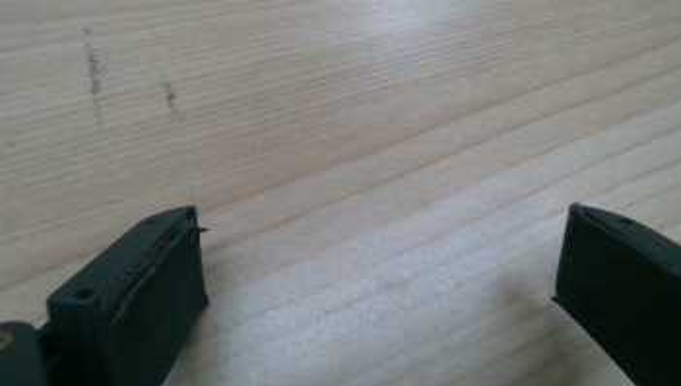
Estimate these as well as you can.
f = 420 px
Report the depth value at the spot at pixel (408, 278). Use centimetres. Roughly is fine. about 10 centimetres
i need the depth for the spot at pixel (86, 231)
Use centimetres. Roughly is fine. about 11 centimetres
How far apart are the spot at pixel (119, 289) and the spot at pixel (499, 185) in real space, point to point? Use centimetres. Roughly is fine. about 10 centimetres
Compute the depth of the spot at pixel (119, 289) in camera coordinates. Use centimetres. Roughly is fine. about 6 centimetres
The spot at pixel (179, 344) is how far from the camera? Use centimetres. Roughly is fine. about 8 centimetres
